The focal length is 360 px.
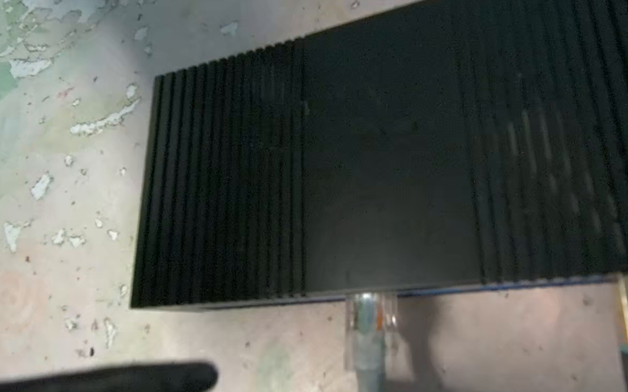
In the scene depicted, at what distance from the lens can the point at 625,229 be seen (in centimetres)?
5.8

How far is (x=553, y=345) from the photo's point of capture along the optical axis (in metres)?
0.080

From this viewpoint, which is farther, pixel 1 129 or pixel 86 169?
pixel 1 129

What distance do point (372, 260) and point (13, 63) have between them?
0.229 metres

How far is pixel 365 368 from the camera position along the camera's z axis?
0.078 meters

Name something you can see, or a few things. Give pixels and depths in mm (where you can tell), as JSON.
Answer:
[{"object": "plug", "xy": [368, 321], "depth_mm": 81}, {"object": "grey cable", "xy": [368, 377]}]

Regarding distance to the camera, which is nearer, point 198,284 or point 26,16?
point 198,284

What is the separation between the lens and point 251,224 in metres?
0.096

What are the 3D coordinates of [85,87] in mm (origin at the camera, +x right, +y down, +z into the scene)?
(-102, -46, 186)

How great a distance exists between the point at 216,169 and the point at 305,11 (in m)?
0.070

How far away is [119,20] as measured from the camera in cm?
18.6

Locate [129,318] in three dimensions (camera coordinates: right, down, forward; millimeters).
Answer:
(-66, 43, 143)

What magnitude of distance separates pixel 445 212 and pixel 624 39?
5.0 centimetres

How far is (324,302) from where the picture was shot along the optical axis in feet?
0.359

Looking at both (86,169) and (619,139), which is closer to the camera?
(619,139)

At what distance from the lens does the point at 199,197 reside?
0.349ft

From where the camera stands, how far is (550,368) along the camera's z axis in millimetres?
79

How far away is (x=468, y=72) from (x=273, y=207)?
0.057 meters
